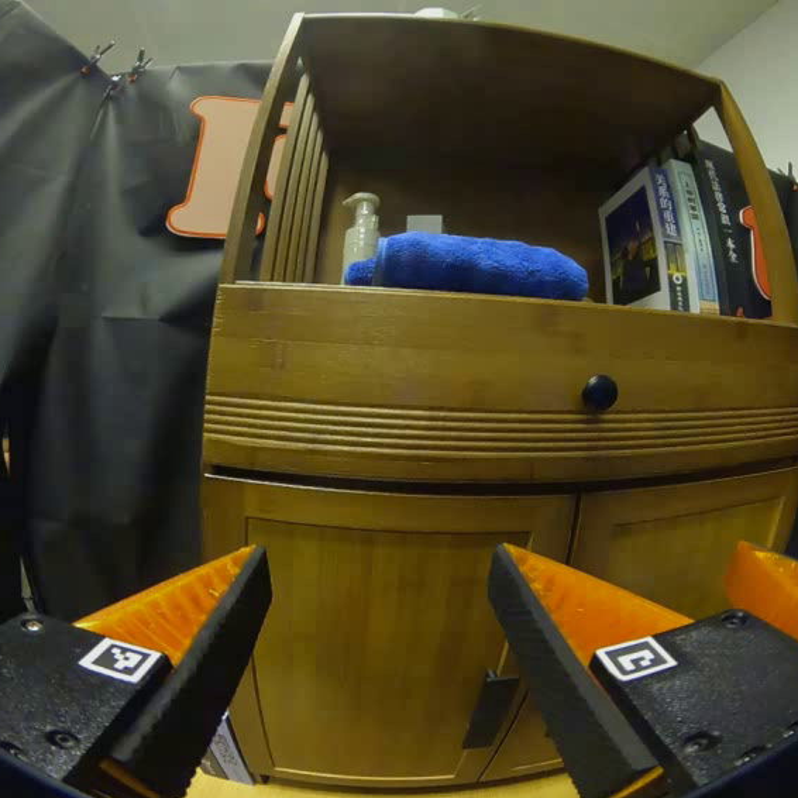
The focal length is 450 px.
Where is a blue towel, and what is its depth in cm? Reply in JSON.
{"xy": [443, 262], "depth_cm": 33.7}
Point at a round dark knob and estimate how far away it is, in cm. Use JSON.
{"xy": [599, 389], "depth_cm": 27.7}
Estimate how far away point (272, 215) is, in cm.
46.5
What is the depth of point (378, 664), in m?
0.278
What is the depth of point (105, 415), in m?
0.571
